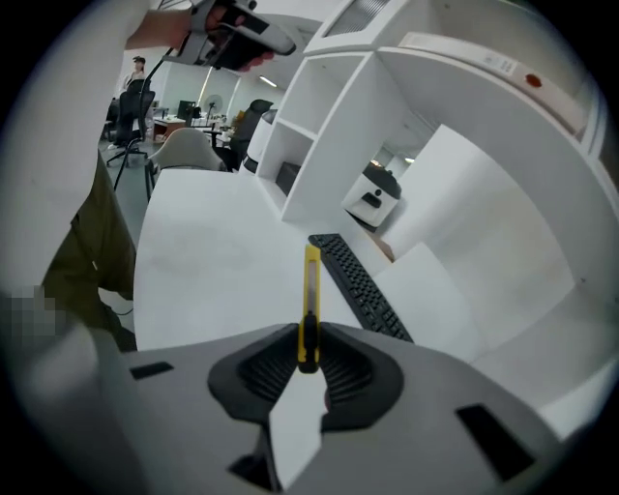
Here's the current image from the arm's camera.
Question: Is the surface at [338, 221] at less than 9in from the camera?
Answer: no

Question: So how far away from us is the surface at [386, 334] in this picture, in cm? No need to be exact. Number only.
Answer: 31

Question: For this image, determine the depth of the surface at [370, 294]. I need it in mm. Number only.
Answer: 372

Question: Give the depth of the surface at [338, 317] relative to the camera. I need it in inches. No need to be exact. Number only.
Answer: 12

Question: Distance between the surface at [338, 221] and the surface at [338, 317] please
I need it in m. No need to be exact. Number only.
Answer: 0.36

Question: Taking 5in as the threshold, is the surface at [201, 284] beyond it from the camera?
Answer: yes

